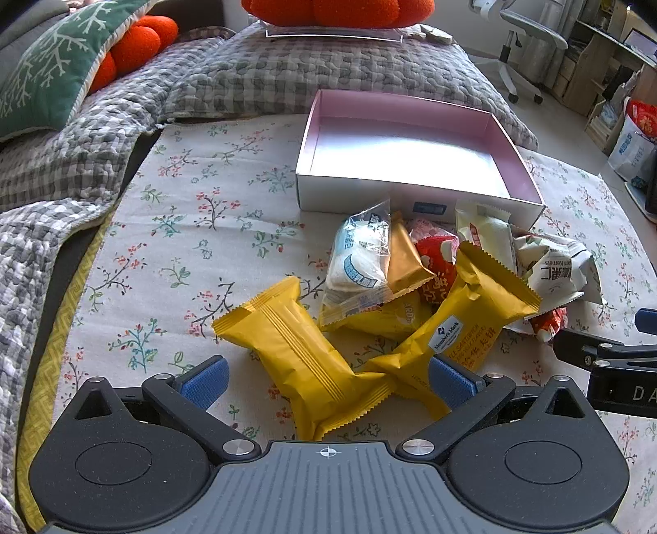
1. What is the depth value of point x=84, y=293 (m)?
0.236
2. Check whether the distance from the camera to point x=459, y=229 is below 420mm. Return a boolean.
True
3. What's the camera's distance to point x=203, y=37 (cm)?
52.3
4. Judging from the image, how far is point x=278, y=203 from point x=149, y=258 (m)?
0.142
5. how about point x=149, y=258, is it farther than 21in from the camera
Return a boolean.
False
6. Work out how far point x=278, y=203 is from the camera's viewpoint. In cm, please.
30.2
